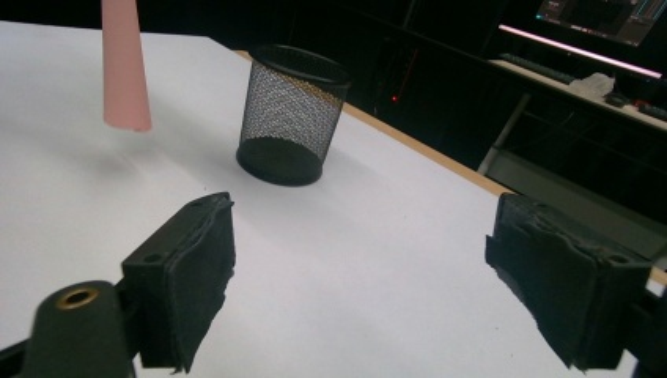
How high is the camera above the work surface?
The camera is at 0.159 m.
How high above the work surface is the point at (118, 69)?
Its height is 0.073 m.
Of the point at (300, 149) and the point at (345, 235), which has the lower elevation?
It's the point at (345, 235).
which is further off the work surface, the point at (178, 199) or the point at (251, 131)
It's the point at (251, 131).
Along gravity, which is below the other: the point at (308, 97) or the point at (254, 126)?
It's the point at (254, 126).
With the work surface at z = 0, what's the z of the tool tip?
I'd estimate 0.101 m.
